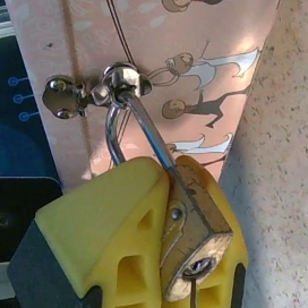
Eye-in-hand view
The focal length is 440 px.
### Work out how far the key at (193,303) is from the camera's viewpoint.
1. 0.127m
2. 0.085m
1. 0.127m

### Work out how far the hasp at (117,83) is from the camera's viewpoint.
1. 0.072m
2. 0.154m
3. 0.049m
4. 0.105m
2. 0.154m

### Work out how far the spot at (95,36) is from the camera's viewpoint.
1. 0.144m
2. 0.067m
1. 0.144m

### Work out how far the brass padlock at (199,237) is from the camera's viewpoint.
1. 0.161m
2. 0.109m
2. 0.109m

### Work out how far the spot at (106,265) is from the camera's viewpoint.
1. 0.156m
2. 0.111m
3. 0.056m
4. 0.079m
2. 0.111m

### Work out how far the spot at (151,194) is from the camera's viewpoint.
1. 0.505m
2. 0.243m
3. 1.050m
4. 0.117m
4. 0.117m

